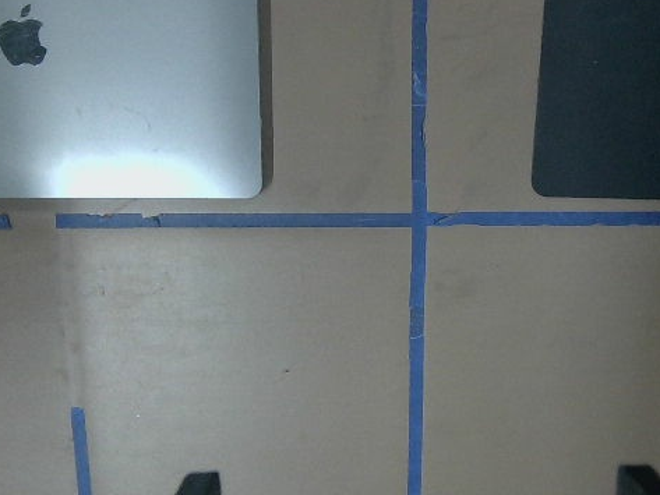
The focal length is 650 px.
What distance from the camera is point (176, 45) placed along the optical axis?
42.8 cm

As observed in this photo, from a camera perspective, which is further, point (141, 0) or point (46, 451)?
point (46, 451)

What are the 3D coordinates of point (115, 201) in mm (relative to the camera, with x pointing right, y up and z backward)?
(-147, 31, -453)

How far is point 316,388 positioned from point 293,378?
0.018 m

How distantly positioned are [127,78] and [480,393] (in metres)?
0.326

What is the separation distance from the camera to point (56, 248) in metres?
0.462

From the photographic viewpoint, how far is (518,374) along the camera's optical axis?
18.12 inches

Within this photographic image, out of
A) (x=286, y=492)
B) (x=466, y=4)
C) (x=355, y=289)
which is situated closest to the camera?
(x=466, y=4)

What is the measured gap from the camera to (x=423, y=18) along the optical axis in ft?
1.377

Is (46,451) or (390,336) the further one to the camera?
(46,451)

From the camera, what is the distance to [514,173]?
43.4 centimetres

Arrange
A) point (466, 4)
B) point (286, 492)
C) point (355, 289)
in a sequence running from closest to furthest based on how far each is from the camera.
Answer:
point (466, 4) → point (355, 289) → point (286, 492)

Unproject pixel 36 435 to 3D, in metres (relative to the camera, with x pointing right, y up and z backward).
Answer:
(-0.215, -0.139, -0.489)

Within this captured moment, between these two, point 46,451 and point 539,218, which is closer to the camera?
point 539,218

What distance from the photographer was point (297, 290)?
0.458 metres

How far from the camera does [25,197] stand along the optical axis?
0.451 meters

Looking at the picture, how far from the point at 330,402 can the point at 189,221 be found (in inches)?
6.45

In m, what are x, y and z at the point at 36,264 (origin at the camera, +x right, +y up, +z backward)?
(-0.204, -0.012, -0.465)

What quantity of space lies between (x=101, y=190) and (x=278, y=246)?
124mm

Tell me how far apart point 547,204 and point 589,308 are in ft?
0.267

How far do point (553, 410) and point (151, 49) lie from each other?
0.374 m

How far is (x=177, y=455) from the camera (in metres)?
0.486

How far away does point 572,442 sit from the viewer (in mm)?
468
